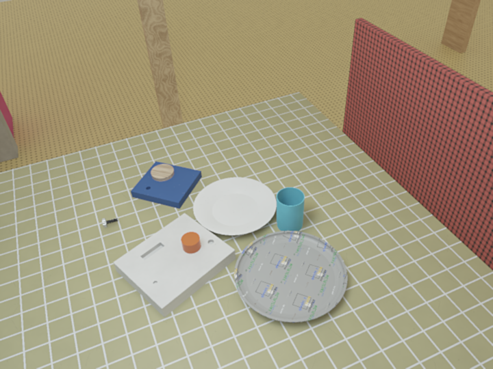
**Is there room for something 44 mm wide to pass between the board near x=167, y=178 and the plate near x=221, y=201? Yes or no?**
No

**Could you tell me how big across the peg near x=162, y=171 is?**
49 mm

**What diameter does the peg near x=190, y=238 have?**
33 mm

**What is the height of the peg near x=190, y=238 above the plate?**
22 mm

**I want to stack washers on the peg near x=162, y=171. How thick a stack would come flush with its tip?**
8 mm

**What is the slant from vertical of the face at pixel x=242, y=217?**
90°

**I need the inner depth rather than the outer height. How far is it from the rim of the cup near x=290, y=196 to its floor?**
70 mm

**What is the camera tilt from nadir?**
49°

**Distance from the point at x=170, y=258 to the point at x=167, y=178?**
225 mm

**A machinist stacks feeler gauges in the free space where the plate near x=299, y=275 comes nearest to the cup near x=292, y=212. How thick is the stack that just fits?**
5 mm

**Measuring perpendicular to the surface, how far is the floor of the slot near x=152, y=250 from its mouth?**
9 mm

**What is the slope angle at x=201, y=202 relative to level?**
21°

